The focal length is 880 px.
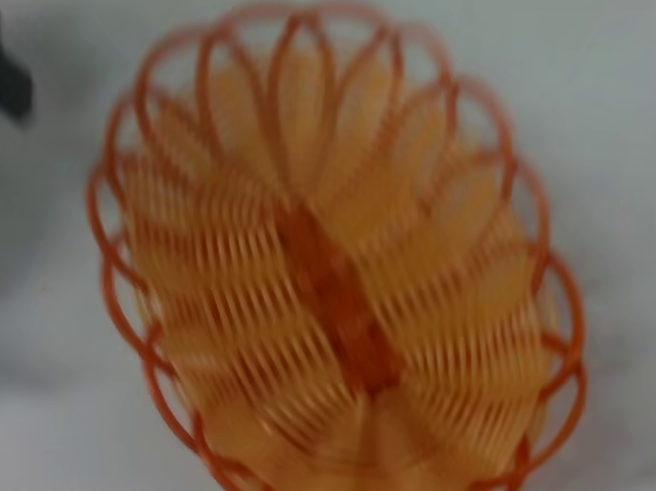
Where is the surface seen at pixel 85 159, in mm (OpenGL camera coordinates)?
(-90, 32, -329)

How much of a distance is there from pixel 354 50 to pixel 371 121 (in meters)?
0.02

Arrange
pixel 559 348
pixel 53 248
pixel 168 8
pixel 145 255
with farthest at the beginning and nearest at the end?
pixel 168 8 > pixel 53 248 > pixel 145 255 > pixel 559 348

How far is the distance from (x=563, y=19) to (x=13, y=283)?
0.22 metres

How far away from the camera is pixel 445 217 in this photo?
276 millimetres

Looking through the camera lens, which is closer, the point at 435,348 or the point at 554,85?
the point at 435,348

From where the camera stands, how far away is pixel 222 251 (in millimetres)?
290

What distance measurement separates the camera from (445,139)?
10.85 inches

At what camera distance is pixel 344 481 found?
9.57 inches

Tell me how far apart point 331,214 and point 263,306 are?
1.56 inches

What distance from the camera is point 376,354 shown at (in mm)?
270

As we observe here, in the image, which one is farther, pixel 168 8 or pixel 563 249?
pixel 168 8

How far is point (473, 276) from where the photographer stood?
0.875 feet

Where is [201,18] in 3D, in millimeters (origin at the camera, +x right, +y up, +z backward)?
(-50, 91, -356)

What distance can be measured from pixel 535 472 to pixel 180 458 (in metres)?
0.11

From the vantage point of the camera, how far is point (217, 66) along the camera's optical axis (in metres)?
0.30

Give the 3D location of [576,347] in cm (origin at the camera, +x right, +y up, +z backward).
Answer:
(6.4, -2.6, -22.8)

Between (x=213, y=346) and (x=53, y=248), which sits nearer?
(x=213, y=346)

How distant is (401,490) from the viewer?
238 millimetres

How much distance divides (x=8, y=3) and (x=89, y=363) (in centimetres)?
16.8

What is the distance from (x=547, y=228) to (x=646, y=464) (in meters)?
0.08

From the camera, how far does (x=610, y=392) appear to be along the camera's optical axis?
0.27 m

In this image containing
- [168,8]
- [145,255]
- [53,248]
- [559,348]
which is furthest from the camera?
[168,8]
